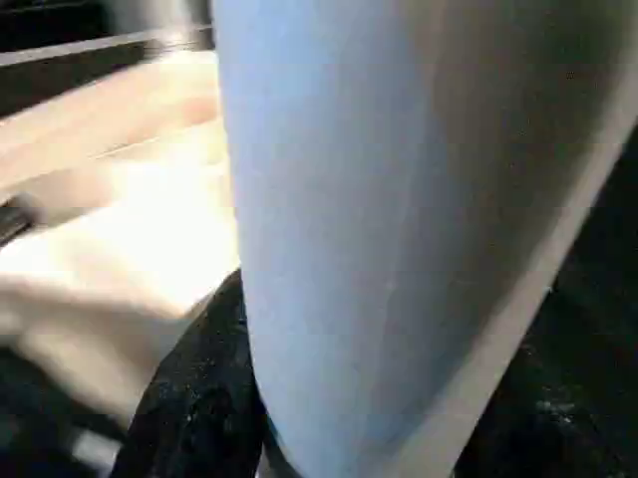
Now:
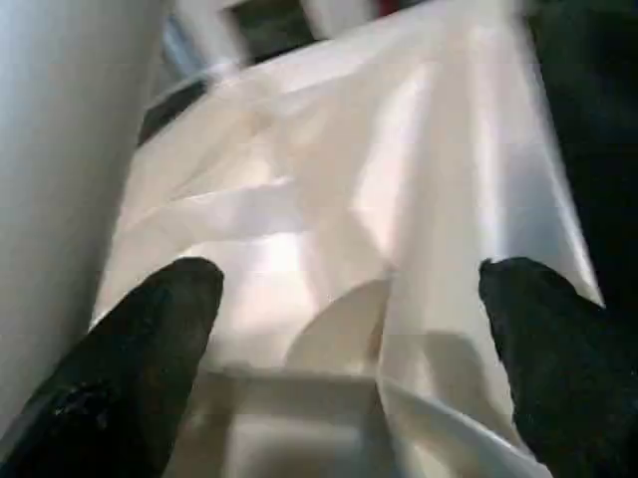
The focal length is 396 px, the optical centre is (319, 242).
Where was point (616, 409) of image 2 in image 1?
on the gripper
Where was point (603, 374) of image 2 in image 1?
on the gripper
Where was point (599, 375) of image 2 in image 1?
on the gripper
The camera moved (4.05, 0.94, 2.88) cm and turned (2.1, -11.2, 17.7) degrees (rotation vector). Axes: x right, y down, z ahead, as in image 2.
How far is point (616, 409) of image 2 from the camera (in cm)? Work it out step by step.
In image 1: it moves with the camera, so can't triangulate
Depth by eye ~ 5.8 cm
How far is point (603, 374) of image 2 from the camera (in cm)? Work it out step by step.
In image 1: it moves with the camera, so can't triangulate
Depth by eye ~ 6.1 cm
